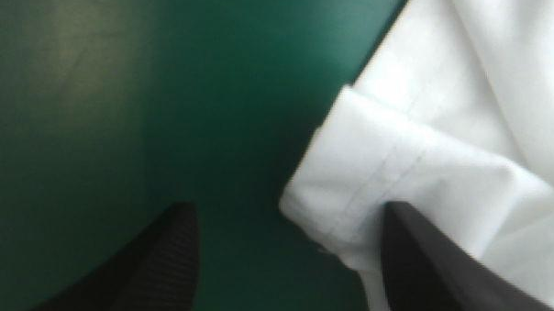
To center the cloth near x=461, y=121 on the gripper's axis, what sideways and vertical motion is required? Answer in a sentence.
Go 4.7 cm right and 2.5 cm up.
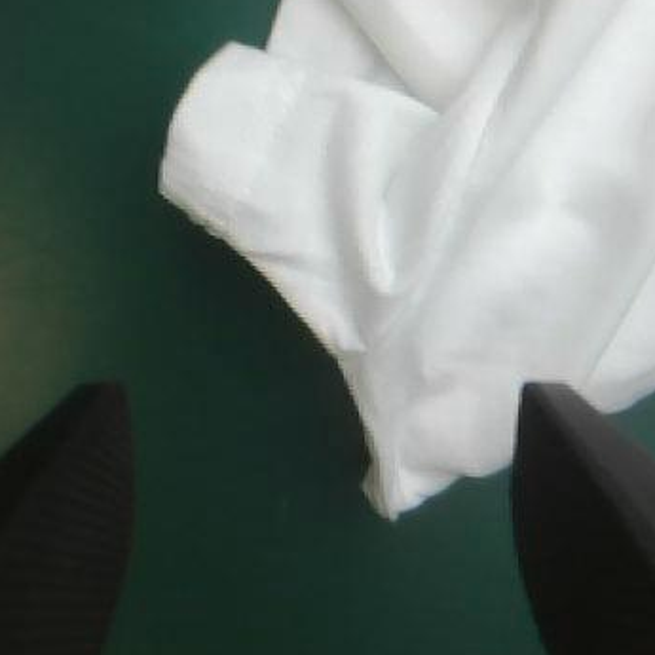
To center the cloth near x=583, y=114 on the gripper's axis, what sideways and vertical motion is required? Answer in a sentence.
Go 6.9 cm right and 0.6 cm up.
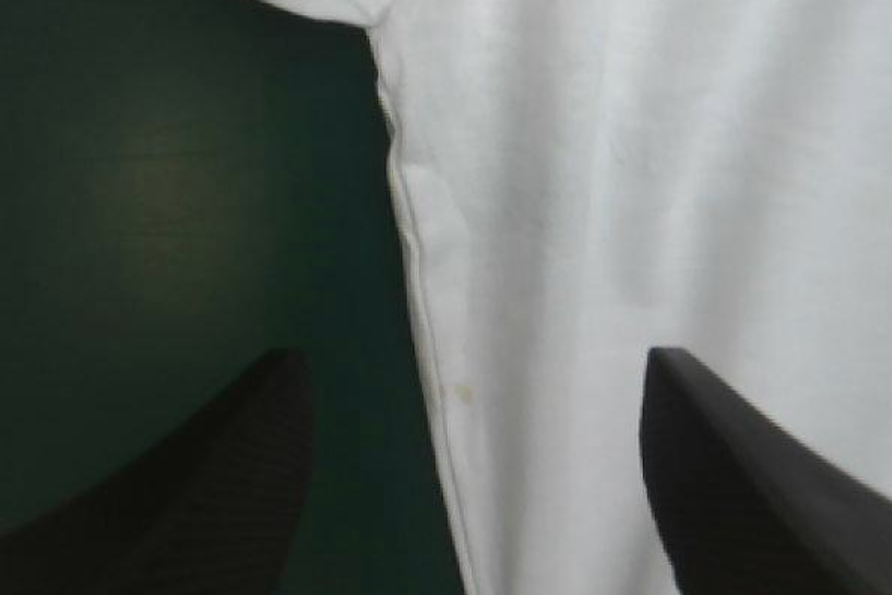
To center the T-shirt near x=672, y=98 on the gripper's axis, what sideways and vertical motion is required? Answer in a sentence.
Go 4.8 cm right and 3.1 cm up.
